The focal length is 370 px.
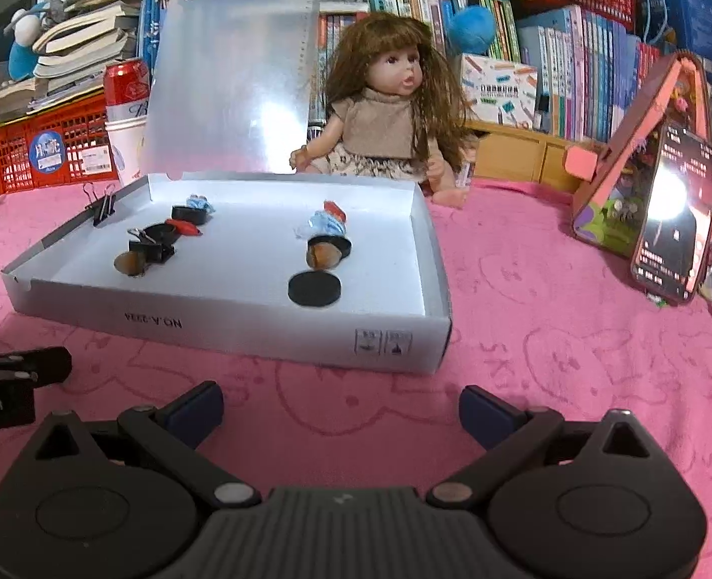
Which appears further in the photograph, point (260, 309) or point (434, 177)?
point (434, 177)

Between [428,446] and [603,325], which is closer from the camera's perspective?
[428,446]

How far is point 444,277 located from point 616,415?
0.450ft

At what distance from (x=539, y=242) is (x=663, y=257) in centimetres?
13.5

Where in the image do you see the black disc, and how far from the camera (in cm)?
(314,290), 23.5 cm

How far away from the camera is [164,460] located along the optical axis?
0.202 ft

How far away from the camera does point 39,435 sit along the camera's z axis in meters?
0.058

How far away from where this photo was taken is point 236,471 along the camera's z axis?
0.133 m

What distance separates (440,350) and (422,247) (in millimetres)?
123

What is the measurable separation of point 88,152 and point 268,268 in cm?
47.3

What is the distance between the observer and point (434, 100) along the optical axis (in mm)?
401

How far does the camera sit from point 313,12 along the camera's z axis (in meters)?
0.410

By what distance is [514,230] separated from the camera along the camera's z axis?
0.373 metres

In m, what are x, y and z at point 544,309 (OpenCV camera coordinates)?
(0.137, 0.014, 0.247)

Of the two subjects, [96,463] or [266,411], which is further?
[266,411]

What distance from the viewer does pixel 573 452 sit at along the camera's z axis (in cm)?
7.6

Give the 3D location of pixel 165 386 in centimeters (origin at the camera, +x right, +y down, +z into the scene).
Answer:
(-9.4, 4.8, 16.5)

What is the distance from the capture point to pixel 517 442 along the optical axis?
71mm
